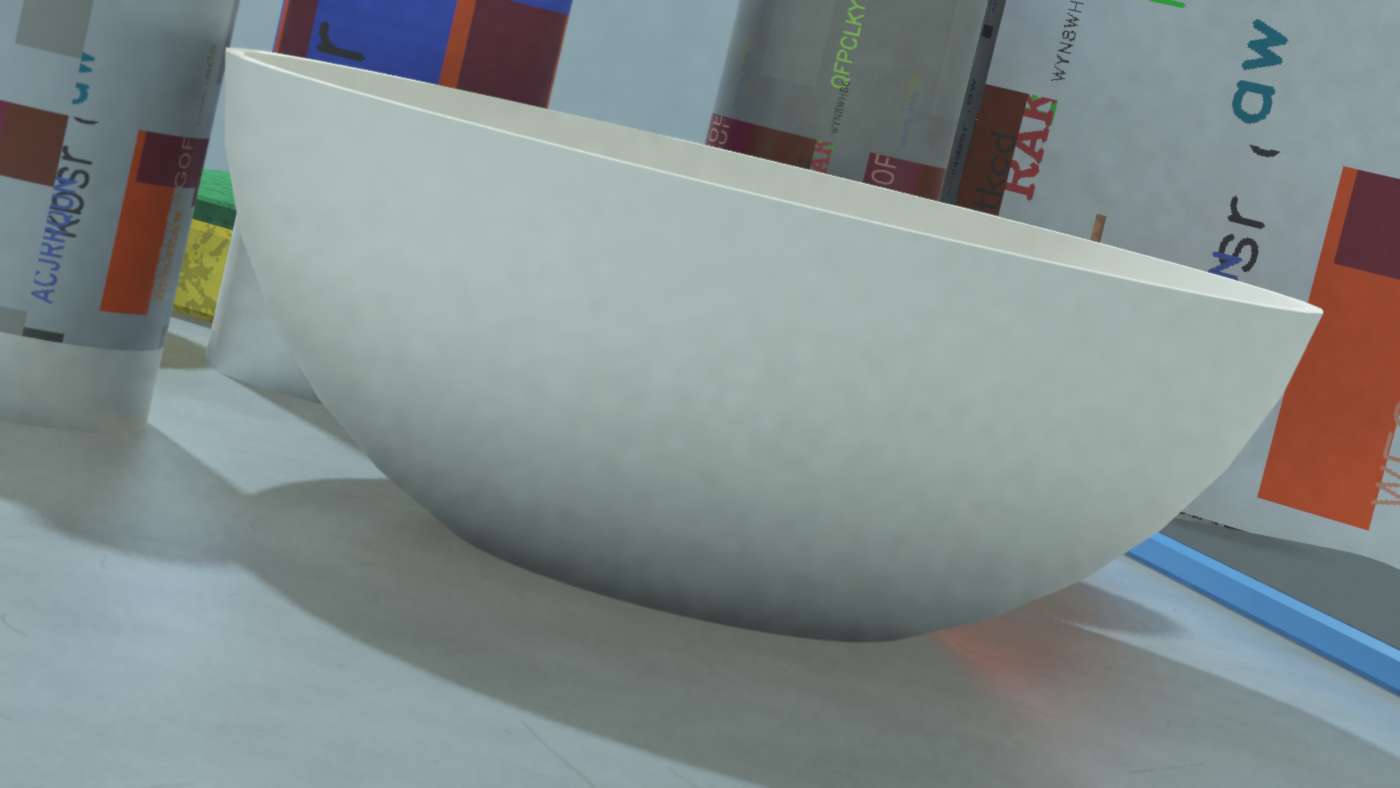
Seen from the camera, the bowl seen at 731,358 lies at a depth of 0.44 m.
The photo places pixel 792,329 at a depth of 0.43 m.
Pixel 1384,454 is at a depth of 0.78 m.
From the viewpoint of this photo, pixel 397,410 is 0.47 m away.
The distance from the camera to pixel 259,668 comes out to 0.38 m.
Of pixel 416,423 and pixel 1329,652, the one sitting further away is pixel 1329,652.
